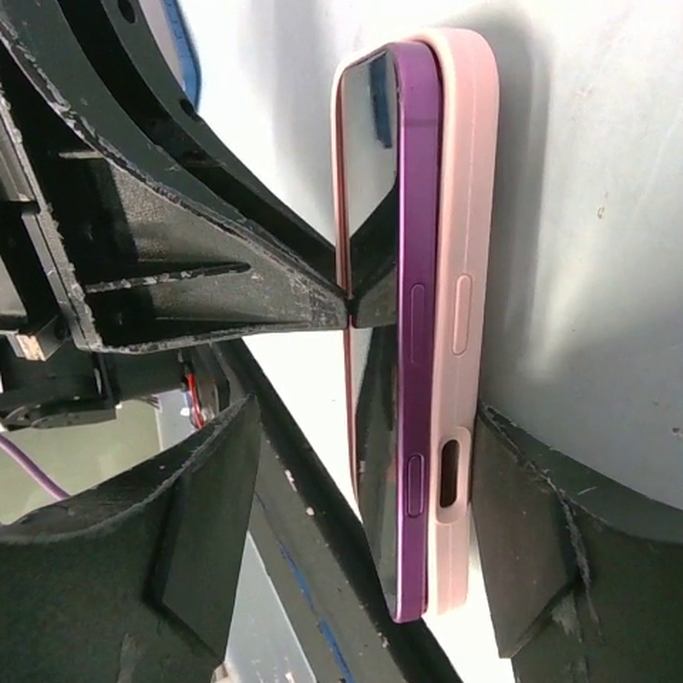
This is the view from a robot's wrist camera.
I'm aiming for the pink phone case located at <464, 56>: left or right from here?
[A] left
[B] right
[B]
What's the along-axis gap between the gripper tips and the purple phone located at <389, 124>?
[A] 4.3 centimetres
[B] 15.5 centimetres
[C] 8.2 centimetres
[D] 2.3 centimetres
[D]
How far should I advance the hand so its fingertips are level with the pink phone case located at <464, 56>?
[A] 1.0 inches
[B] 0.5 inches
[A]
